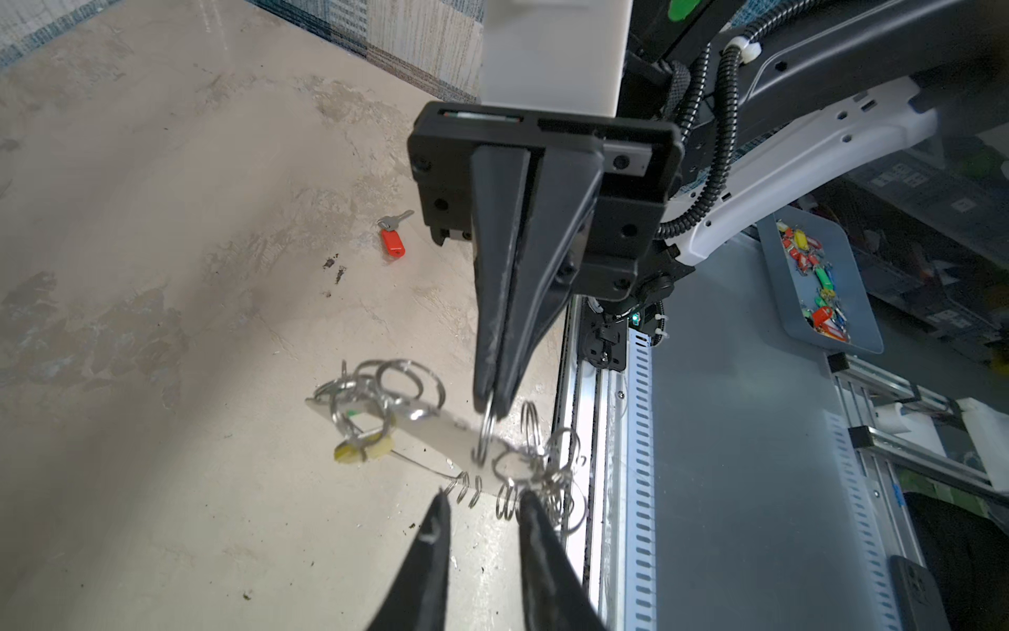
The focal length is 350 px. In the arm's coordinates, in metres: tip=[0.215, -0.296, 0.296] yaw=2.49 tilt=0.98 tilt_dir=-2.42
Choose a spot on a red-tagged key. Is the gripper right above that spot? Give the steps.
Red-tagged key: at (393, 234)
Where the gripper would land: (396, 507)
Offset right in the picture ≈ -0.034 m
Offset up in the picture ≈ 0.291 m
Picture right, in the arm's axes = (cos(yaw), sin(yaw)) = (cos(2.49), sin(2.49)) = (-0.795, 0.606)
Picture up, in the arm's axes = (-sin(yaw), cos(yaw)) = (-0.606, -0.795)
Move = offset right × picture right + offset up × picture up = -0.034 × (-0.795, 0.606) + 0.291 × (-0.606, -0.795) = (-0.149, -0.252) m
Goal = tip + move = (0.215, -0.296) + (-0.149, -0.252) = (0.066, -0.548) m
Distance to move = √((-0.149)² + (-0.252)²) = 0.293 m
Lined up (within 0.02 m)? 0.293 ≥ 0.02, so no
